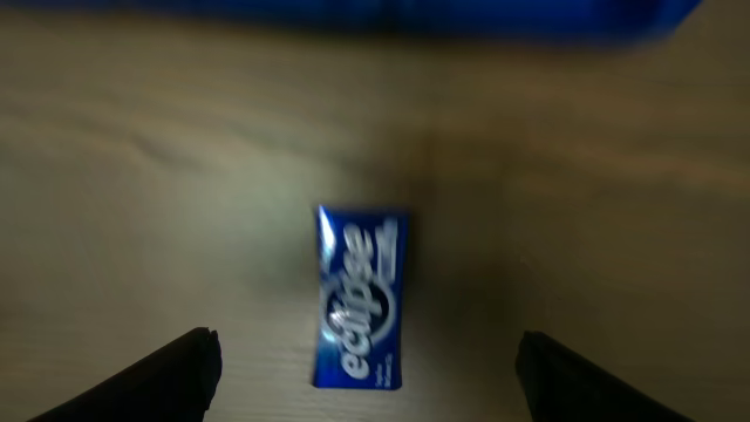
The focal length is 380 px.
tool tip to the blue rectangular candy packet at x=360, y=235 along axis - 91 millimeters
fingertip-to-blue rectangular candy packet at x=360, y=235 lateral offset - left: 14 millimeters
